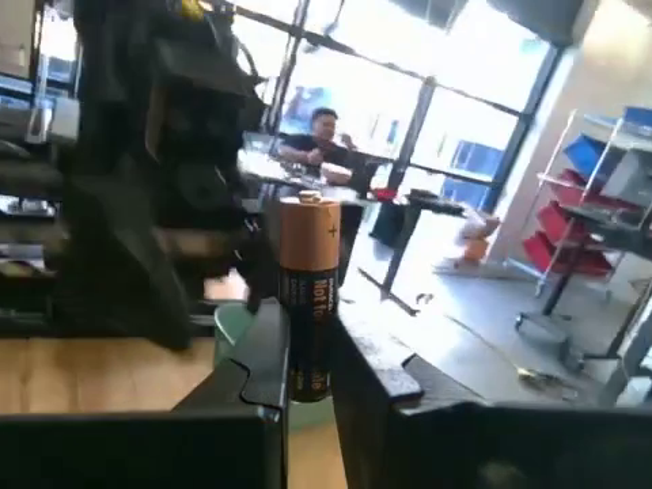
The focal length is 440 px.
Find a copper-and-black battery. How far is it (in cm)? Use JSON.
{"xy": [307, 211], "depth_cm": 9.2}
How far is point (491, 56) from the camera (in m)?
4.047
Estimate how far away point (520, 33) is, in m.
4.038
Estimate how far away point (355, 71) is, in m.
3.726
